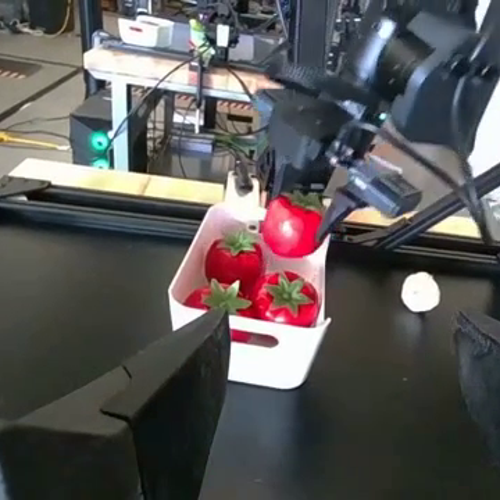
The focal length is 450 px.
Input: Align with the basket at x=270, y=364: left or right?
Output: left
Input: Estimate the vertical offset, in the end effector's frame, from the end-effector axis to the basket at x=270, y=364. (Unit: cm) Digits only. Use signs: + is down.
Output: +16.9
